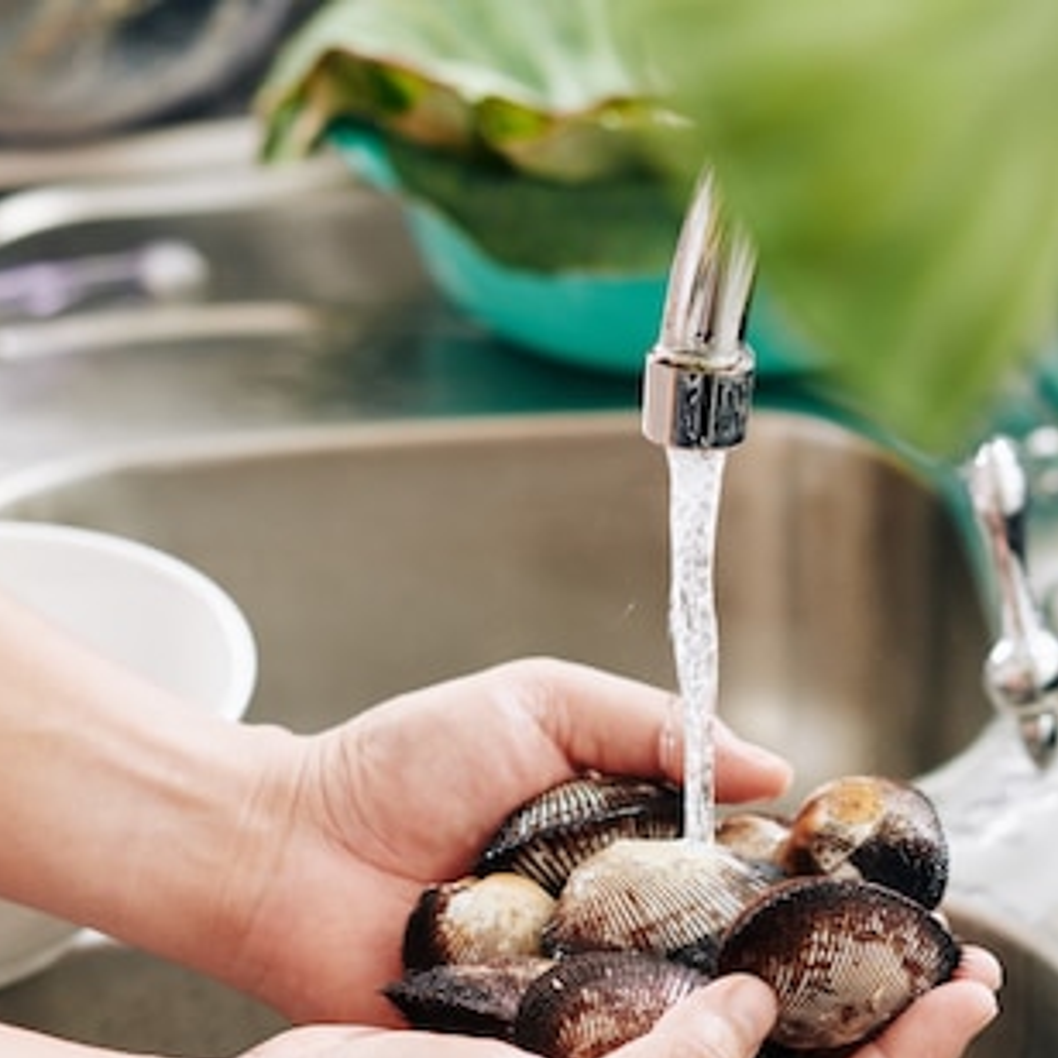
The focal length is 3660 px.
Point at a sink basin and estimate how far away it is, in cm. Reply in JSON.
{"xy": [568, 568], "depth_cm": 115.8}
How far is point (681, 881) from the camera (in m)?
0.858
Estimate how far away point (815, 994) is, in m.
0.815
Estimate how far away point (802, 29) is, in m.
0.488
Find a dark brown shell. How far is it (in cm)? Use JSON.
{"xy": [839, 956], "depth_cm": 81.2}
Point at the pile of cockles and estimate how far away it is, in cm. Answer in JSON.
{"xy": [688, 925], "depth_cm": 85.0}
